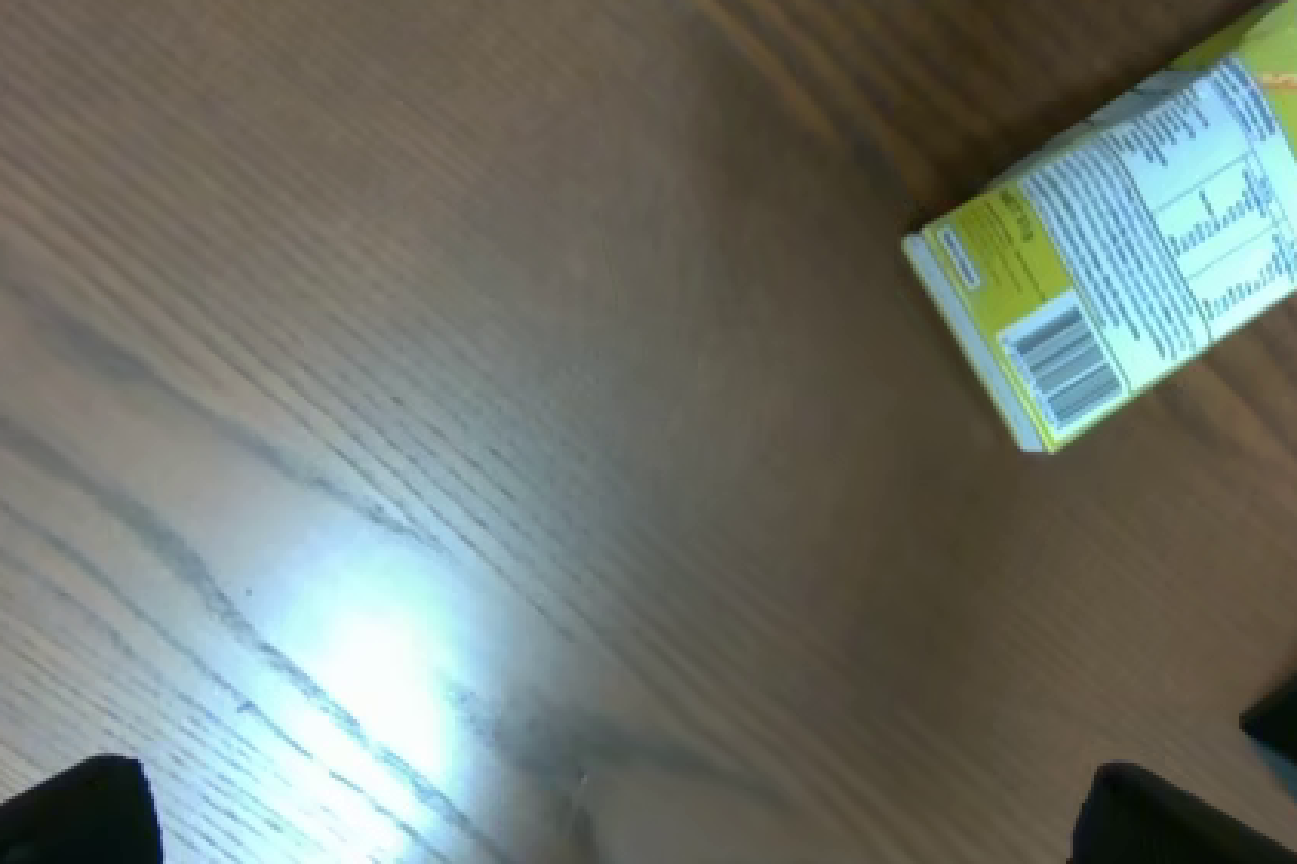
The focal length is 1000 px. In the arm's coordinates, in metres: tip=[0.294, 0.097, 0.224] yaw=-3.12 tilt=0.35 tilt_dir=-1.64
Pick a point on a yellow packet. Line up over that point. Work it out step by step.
Yellow packet: at (1264, 161)
Where the gripper would land: (579, 482)
Offset right in the picture ≈ 0.198 m
Offset up in the picture ≈ 0.101 m
Picture right, in the arm's axes = (cos(yaw), sin(yaw)) = (cos(-3.12), sin(-3.12)) = (-1.000, -0.022)
Picture up, in the arm's axes = (-sin(yaw), cos(yaw)) = (0.022, -1.000)
Move = offset right × picture right + offset up × picture up = 0.198 × (-1.000, -0.022) + 0.101 × (0.022, -1.000) = (-0.196, -0.105) m
Target = tip + move = (0.294, 0.097) + (-0.196, -0.105) = (0.098, -0.008) m
Length of the move = √((-0.196)² + (-0.105)²) = 0.222 m
Lined up to begin with (within 0.02 m)? 0.222 ≥ 0.02, so no
